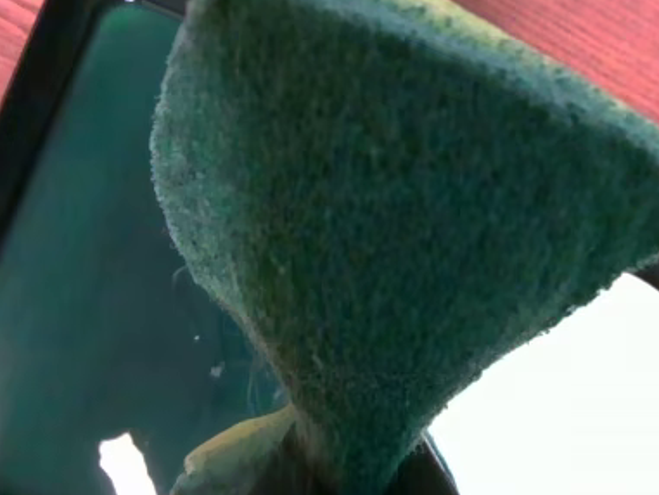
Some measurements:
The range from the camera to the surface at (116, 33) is 0.279 meters.
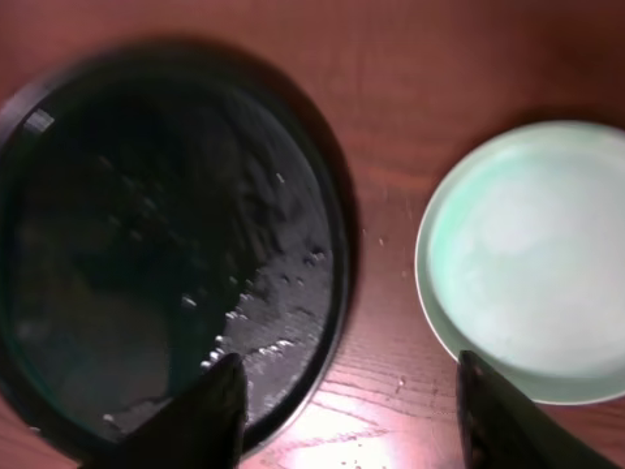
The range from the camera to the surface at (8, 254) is 0.412 meters.
